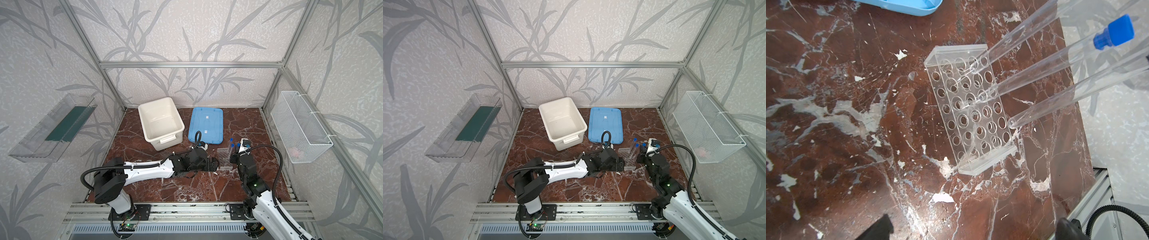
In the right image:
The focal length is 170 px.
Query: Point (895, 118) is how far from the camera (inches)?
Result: The camera is 7.3 in from point (895, 118).
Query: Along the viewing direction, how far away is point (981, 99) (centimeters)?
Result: Somewhere near 24.2 cm.
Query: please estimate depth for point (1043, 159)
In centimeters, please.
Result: The camera is 30.0 cm from point (1043, 159).
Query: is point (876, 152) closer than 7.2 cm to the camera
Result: No.
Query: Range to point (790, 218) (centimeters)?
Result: Estimated at 13.6 cm.
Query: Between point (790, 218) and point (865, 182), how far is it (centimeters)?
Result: roughly 5.2 cm
